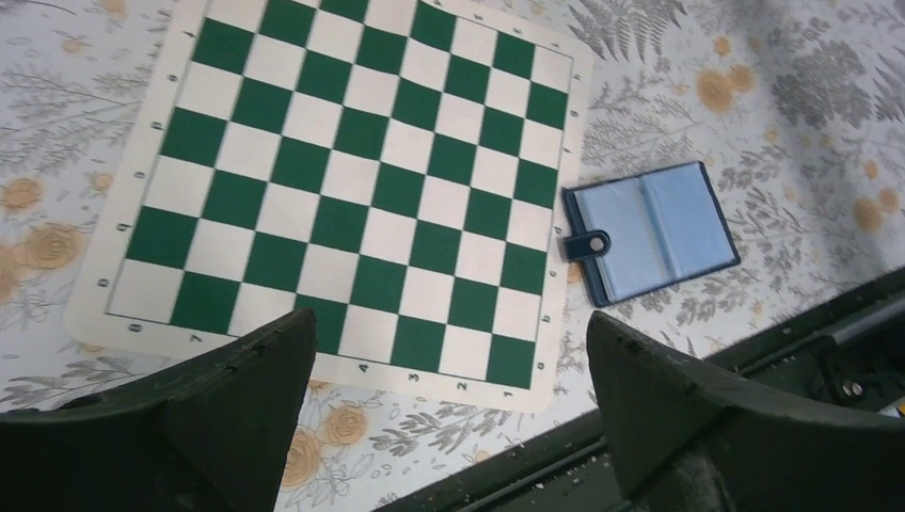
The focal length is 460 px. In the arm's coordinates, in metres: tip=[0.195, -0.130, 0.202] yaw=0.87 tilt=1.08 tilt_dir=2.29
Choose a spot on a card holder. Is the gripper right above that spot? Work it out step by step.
Card holder: pixel (649, 240)
Going straight down, the gripper lands at: (379, 333)
Offset right in the picture ≈ 0.228 m
Offset up in the picture ≈ 0.081 m
Picture right, in the arm's axes = (cos(yaw), sin(yaw)) = (cos(0.87), sin(0.87)) = (0.645, 0.764)
Picture up, in the arm's axes = (-sin(yaw), cos(yaw)) = (-0.764, 0.645)
Move = offset right × picture right + offset up × picture up = 0.228 × (0.645, 0.764) + 0.081 × (-0.764, 0.645) = (0.085, 0.226) m
Goal = tip + move = (0.195, -0.130) + (0.085, 0.226) = (0.280, 0.096) m
Length of the move = √(0.085² + 0.226²) = 0.241 m
Lined up (within 0.02 m)? 0.241 ≥ 0.02, so no
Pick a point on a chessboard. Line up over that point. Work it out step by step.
Chessboard: pixel (353, 157)
Going straight down, the gripper lands at: (379, 333)
Offset right in the picture ≈ -0.024 m
Offset up in the picture ≈ 0.131 m
Picture right, in the arm's axes = (cos(yaw), sin(yaw)) = (cos(0.87), sin(0.87)) = (0.645, 0.764)
Picture up, in the arm's axes = (-sin(yaw), cos(yaw)) = (-0.764, 0.645)
Move = offset right × picture right + offset up × picture up = -0.024 × (0.645, 0.764) + 0.131 × (-0.764, 0.645) = (-0.116, 0.066) m
Goal = tip + move = (0.195, -0.130) + (-0.116, 0.066) = (0.079, -0.064) m
Length of the move = √((-0.116)² + 0.066²) = 0.133 m
Lined up before the move (within 0.02 m)? 0.133 ≥ 0.02, so no
